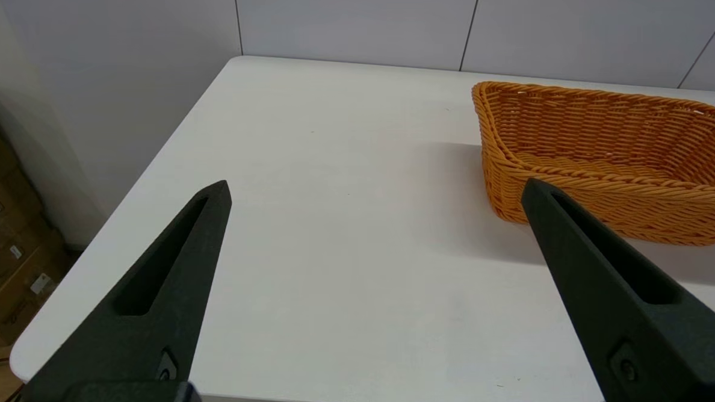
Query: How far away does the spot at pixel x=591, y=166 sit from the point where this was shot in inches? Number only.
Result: 19.2
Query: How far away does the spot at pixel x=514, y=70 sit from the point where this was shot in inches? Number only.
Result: 27.9
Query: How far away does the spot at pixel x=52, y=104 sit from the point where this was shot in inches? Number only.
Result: 31.2
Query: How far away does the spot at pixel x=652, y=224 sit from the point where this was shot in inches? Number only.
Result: 14.6
